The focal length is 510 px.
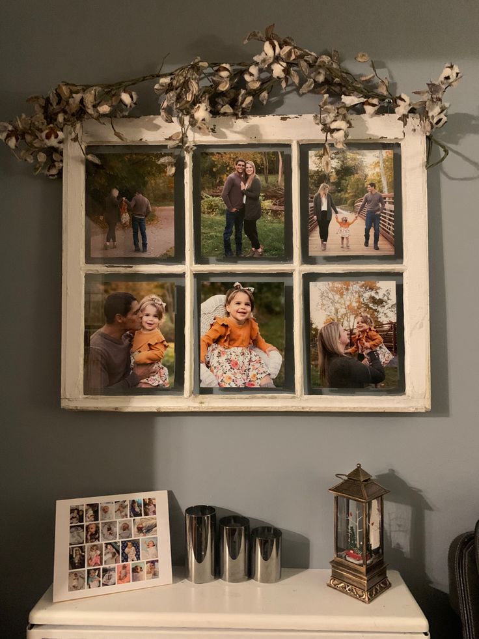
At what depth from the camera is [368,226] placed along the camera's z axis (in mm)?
1437

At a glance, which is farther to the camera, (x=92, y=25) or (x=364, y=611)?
(x=92, y=25)

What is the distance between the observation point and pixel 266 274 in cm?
145

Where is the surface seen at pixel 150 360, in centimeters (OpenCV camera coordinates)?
(-25, 12, 144)

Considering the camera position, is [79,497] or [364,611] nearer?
[364,611]

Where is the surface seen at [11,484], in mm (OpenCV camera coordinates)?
(-658, 477, 1471)

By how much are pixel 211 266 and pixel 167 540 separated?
77cm

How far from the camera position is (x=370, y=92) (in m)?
1.43

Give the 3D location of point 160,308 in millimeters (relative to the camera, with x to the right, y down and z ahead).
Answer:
(-225, -32, 1453)

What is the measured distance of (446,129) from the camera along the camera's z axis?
1458mm

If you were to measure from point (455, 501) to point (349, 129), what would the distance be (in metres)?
1.09

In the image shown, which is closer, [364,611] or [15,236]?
[364,611]

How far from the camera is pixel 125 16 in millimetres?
1485

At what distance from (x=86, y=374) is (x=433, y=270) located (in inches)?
40.5

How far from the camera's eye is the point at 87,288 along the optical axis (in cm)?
145

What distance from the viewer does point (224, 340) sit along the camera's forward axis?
1.45 m

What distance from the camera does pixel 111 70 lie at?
1.48m

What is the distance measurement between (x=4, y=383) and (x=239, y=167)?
3.02 ft

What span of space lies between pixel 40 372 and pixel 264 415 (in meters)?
0.66

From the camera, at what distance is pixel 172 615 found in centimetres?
123

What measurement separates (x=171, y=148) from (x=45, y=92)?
41 centimetres
